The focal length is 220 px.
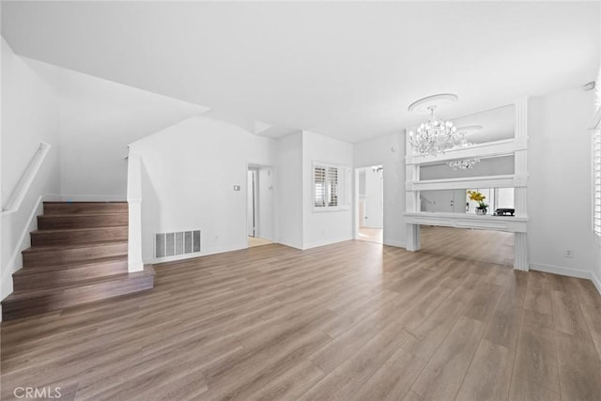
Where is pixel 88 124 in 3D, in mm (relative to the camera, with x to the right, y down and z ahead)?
(-3143, -1129, 3211)

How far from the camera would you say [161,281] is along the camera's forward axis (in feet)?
10.2

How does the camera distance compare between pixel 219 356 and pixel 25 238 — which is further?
pixel 25 238

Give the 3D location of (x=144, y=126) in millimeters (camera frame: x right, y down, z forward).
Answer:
(-2576, -1222, 3564)

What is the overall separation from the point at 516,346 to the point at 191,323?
278 centimetres

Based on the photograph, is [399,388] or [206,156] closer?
[399,388]

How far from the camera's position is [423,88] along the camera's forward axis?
3.15m

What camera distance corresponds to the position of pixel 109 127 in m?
3.30

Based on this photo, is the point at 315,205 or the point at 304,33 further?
the point at 315,205

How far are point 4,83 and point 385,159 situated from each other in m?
6.15

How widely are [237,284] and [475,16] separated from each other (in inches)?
152

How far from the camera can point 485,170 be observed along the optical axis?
4145 millimetres

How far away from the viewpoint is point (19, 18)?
1.87m

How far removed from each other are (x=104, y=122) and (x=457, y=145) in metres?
6.09

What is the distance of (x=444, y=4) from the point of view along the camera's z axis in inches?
70.2

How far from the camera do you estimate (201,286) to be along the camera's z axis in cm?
292

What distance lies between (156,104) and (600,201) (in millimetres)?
6232

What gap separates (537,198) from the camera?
11.6ft

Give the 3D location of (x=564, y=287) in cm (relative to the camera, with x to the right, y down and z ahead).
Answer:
(348, 115, 285)

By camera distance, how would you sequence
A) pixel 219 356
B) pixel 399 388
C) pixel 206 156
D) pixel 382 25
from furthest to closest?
1. pixel 206 156
2. pixel 382 25
3. pixel 219 356
4. pixel 399 388

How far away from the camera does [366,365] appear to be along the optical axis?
60.1 inches

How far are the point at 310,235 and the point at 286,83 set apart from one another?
3372 millimetres

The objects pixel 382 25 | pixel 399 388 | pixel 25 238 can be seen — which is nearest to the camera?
pixel 399 388
